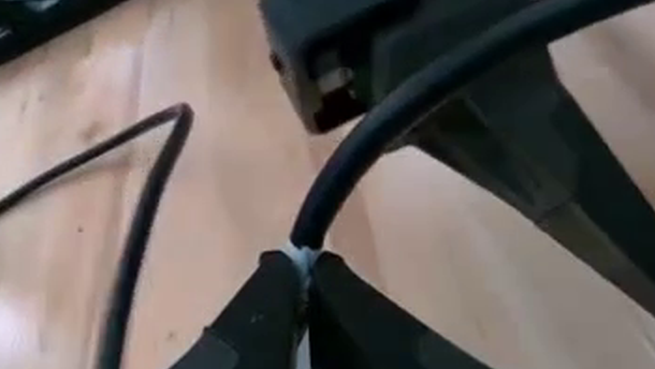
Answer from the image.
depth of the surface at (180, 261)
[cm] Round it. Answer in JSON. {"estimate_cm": 24}
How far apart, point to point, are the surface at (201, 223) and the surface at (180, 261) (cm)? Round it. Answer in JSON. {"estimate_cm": 2}
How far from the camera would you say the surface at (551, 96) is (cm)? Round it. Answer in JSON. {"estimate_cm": 12}
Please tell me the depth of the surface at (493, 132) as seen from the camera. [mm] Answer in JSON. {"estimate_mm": 130}
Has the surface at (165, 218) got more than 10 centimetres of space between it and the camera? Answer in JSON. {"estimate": true}
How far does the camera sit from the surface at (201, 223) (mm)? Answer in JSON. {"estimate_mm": 251}
